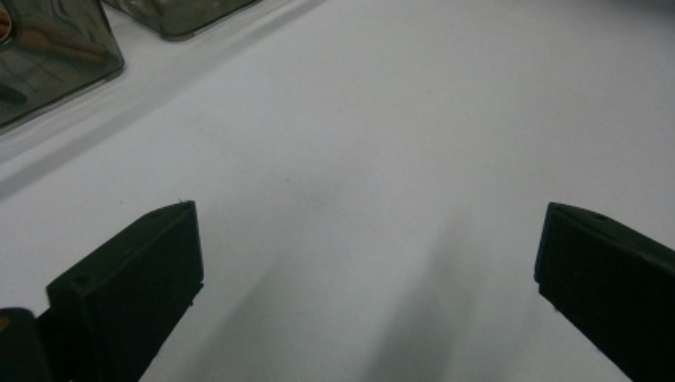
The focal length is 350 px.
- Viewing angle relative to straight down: 36°
